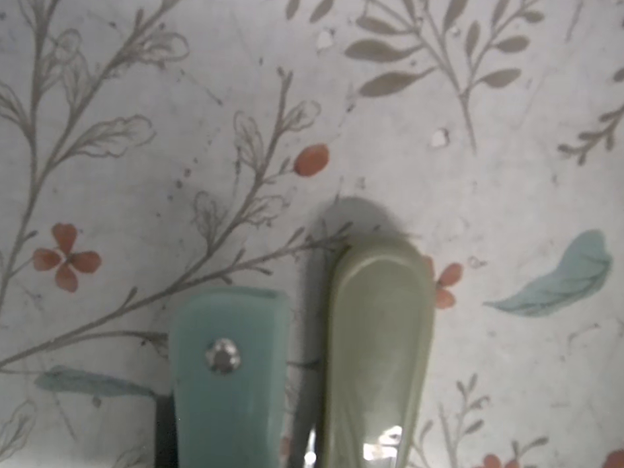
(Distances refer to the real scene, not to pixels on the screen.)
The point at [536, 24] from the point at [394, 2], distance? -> About 3.0 cm.
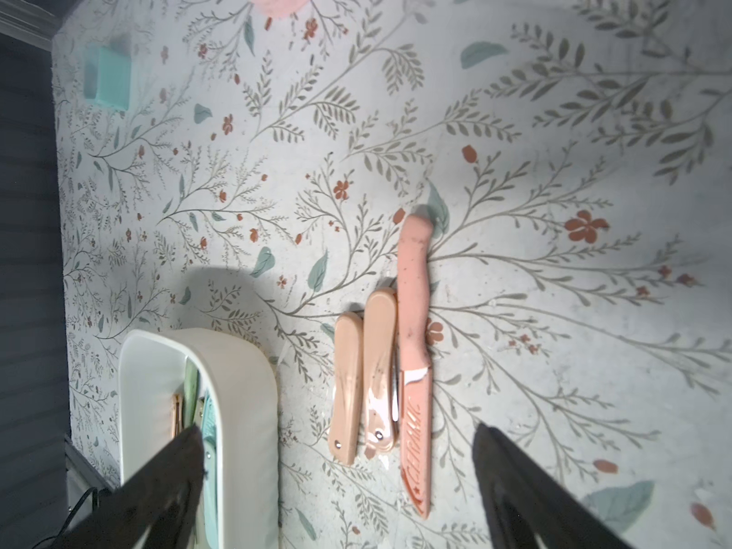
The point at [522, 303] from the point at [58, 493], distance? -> About 90.8 cm.
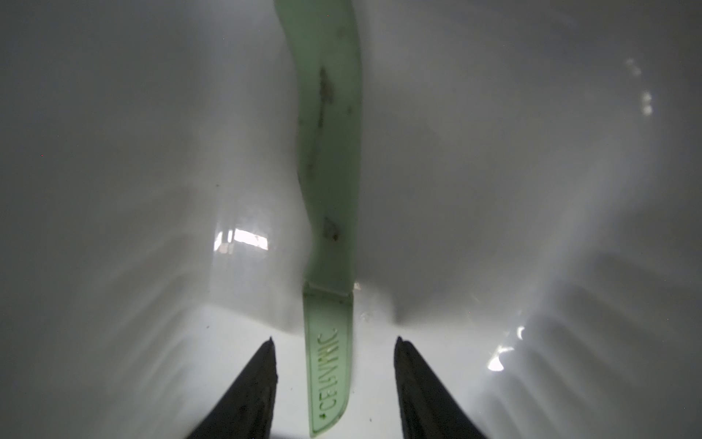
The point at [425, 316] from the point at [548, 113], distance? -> About 7.9 cm.
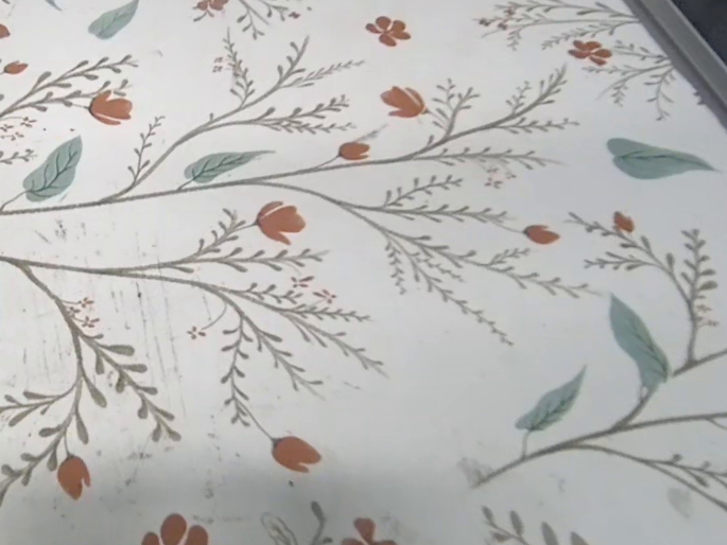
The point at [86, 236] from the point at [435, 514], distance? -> About 12.2 cm.
